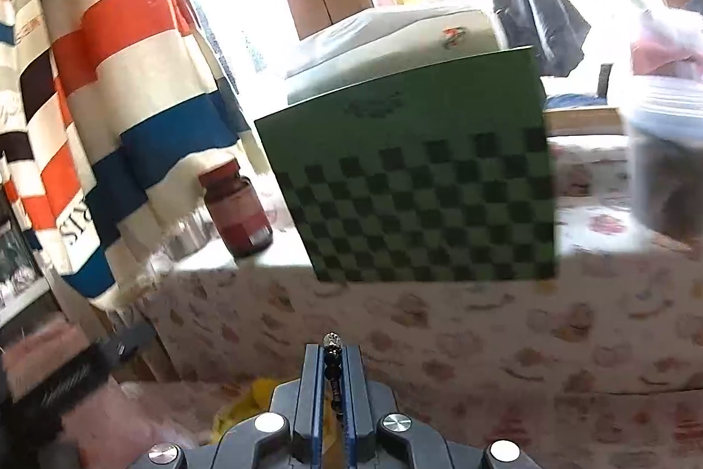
> After exchanging the two side halves of this picture, would the left half contain the brown jar?
no
> From the middle of the image, which direction, right or left, should a sideways sweep go so that it reaches the border having never met the brown jar?
right
